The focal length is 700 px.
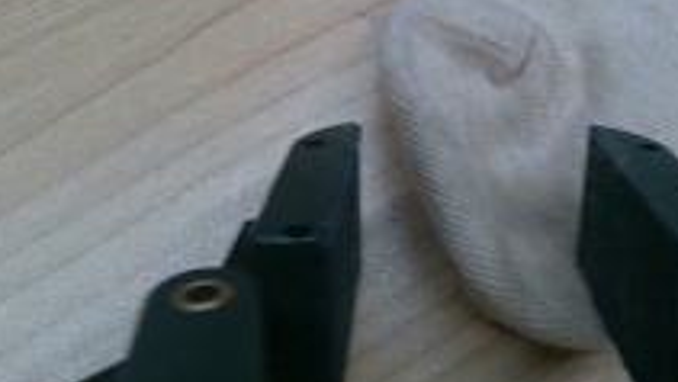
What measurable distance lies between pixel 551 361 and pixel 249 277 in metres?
0.053

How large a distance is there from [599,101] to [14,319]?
95 millimetres

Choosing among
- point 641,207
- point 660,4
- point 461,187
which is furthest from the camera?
point 660,4

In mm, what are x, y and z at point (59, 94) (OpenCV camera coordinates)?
(-49, -17, 127)

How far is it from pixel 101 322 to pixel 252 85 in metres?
0.047

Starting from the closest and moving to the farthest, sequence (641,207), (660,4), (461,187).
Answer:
(641,207), (461,187), (660,4)

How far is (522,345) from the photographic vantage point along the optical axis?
0.103 meters

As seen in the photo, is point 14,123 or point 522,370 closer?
point 522,370

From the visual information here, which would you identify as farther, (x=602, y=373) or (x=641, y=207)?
(x=602, y=373)

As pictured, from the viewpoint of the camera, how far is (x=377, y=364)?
0.345ft

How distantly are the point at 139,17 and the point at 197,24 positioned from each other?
1.1 cm

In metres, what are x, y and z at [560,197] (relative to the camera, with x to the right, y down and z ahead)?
(0.032, 0.001, 0.097)

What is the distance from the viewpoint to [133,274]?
0.112 metres

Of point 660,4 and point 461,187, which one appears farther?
point 660,4

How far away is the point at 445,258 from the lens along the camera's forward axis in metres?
0.104

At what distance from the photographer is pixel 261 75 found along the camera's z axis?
12.8 cm

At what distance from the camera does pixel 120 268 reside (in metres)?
0.113

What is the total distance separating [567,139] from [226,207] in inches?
2.18

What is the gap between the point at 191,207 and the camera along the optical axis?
0.384 ft

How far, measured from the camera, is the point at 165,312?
69 mm

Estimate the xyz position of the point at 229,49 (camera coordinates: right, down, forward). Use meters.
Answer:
(-0.020, -0.026, 0.131)

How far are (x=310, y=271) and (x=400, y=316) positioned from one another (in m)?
0.038

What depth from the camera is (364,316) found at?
0.109m
